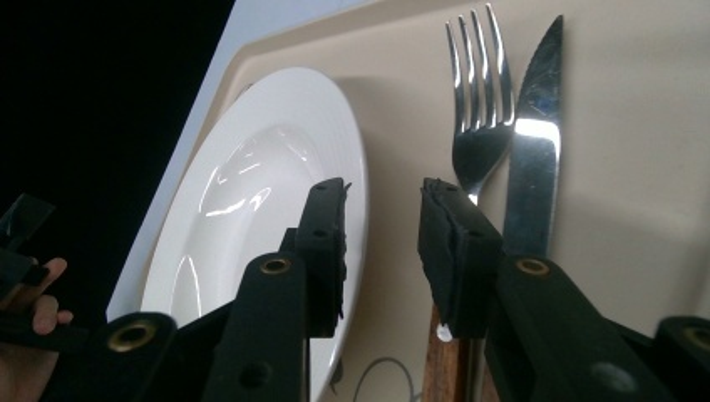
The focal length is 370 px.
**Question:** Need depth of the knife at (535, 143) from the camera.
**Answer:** Around 0.116 meters

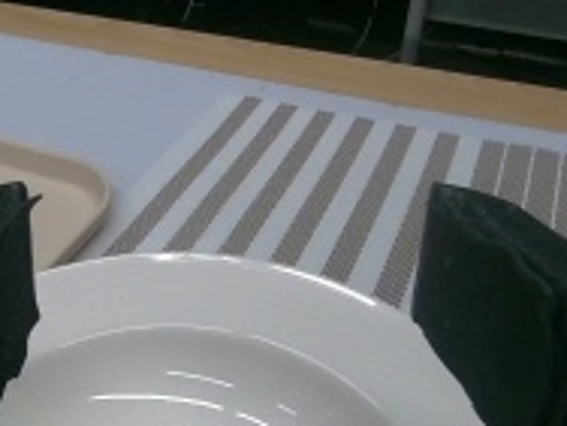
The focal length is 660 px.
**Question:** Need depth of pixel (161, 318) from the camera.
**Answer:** Around 0.213 meters

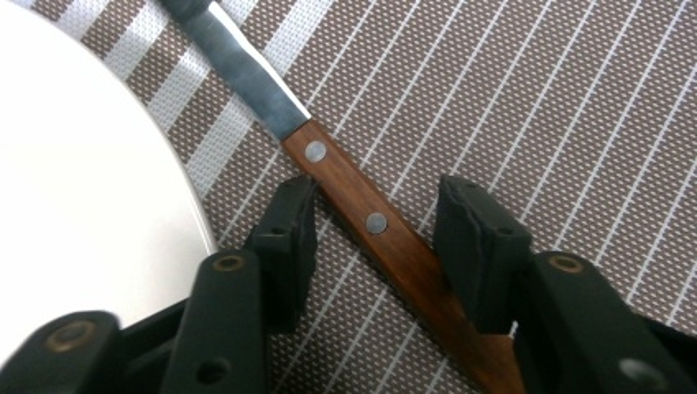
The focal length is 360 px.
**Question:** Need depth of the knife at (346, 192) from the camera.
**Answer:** Around 0.107 meters

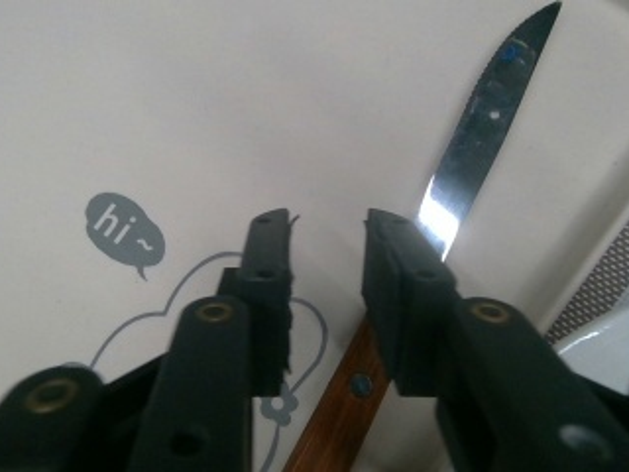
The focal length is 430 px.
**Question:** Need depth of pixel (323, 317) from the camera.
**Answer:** Around 0.127 meters

